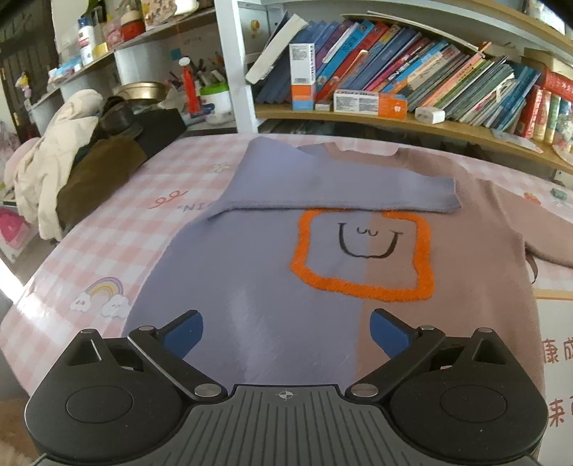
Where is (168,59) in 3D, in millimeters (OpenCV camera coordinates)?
(-411, -653, 689)

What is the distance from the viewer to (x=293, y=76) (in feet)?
1.458

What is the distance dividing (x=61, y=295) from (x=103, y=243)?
3.84 inches

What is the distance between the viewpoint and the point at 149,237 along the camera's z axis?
309 mm

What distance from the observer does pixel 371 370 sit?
0.167 m

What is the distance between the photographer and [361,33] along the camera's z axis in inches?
15.18

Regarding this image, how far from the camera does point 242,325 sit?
0.202 m

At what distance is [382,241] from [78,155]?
601mm

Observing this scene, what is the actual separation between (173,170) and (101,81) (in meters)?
0.881

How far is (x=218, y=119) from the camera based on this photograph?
1.927 feet

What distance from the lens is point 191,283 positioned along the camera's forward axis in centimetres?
23.5

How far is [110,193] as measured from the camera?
1.333ft

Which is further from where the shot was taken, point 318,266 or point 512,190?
point 512,190

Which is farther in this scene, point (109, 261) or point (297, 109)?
point (297, 109)

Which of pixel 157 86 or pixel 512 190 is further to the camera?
pixel 157 86

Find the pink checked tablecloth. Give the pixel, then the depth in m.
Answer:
(118,229), 0.330 m

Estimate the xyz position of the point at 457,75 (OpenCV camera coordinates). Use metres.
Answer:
(0.344, -0.349, 0.376)

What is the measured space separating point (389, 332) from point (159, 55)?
0.986 meters
